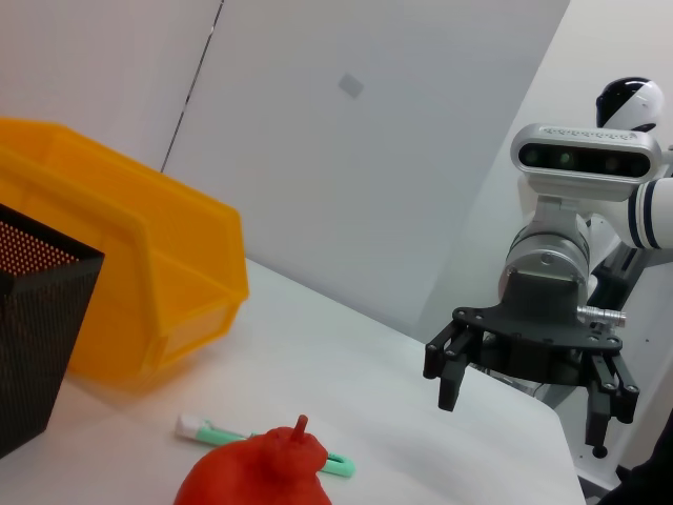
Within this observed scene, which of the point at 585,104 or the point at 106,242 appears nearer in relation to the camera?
the point at 106,242

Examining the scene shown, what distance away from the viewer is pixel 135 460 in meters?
0.367

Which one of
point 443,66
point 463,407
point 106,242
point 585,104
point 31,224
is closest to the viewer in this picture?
point 31,224

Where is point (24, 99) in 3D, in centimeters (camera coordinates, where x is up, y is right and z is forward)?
(13.8, -27.0, 57.3)

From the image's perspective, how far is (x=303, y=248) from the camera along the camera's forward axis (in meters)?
0.839

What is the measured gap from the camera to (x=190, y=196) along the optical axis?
51.0cm

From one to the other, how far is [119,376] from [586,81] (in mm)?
2267

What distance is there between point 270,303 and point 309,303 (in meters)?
0.070

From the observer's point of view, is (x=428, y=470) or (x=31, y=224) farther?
(x=428, y=470)

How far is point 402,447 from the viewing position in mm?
512

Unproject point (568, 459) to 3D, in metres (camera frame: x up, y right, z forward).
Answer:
(-0.201, 0.236, 0.638)

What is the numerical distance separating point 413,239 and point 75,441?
0.530 m

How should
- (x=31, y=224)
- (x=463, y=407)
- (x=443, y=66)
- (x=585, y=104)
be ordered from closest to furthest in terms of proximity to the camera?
(x=31, y=224) → (x=463, y=407) → (x=443, y=66) → (x=585, y=104)

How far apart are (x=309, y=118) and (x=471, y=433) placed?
0.434 meters

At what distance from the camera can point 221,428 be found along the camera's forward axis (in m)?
0.433

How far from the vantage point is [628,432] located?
6.412 ft

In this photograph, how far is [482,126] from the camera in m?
0.783

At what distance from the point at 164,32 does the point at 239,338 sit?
1.231 feet

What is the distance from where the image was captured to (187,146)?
2.793 ft

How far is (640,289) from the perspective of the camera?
1.894 meters

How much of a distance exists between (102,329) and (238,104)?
0.490m

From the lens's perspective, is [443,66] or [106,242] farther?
[443,66]

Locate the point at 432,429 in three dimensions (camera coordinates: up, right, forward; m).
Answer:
(-0.154, 0.091, 0.569)
